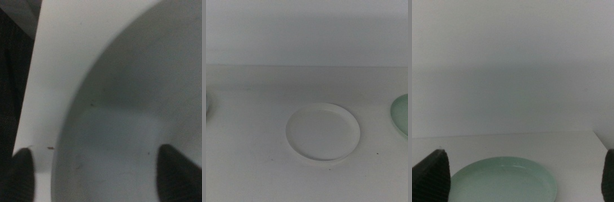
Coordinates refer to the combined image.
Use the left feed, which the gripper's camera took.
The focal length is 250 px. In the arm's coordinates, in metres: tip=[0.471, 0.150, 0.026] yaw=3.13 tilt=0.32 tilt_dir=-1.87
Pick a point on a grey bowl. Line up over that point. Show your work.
Grey bowl: at (159, 101)
Where the gripper would land: (91, 150)
Gap right in the picture ≈ 0.040 m
Gap up in the picture ≈ 0.025 m
Picture right, in the arm's axes = (cos(yaw), sin(yaw)) = (cos(3.13), sin(3.13)) = (-1.000, 0.012)
Picture up, in the arm's axes = (-sin(yaw), cos(yaw)) = (-0.012, -1.000)
Move = gap right × picture right + gap up × picture up = 0.040 × (-1.000, 0.012) + 0.025 × (-0.012, -1.000) = (-0.040, -0.025) m
New position = tip + move = (0.471, 0.150) + (-0.040, -0.025) = (0.431, 0.125) m
Distance to move = √((-0.040)² + (-0.025)²) = 0.047 m
Lined up before moving (within 0.02 m)? 0.047 ≥ 0.02, so no
